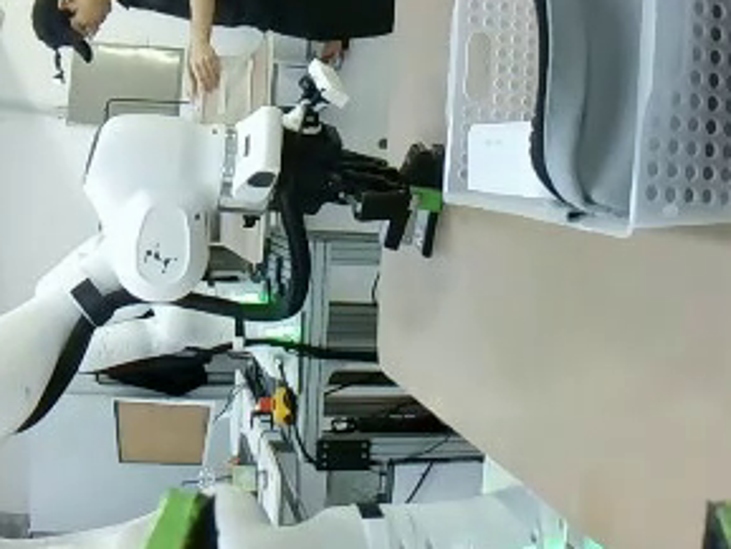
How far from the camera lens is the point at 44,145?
215.25 inches

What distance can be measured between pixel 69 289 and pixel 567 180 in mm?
590

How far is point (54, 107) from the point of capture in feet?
17.857

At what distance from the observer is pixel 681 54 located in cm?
42.3

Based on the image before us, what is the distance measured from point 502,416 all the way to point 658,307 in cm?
26.6

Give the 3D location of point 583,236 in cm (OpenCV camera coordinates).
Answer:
(15.3, -2.6, 63.0)

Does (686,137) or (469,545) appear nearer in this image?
(686,137)

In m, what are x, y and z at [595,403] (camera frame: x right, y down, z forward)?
(0.156, 0.089, 0.605)

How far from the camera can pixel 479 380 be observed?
0.822 metres

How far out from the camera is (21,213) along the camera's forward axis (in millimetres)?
5500

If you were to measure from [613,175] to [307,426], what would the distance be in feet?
6.783

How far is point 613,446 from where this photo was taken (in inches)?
22.80

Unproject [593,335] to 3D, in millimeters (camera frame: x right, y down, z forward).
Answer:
(156, 42, 611)

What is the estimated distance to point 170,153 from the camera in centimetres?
84.1

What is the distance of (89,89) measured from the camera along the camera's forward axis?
545.6 cm

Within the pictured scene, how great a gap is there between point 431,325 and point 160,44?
5.009 metres

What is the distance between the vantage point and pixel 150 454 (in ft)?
11.410

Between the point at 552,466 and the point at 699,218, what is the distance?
0.285 metres

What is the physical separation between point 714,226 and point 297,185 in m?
0.472
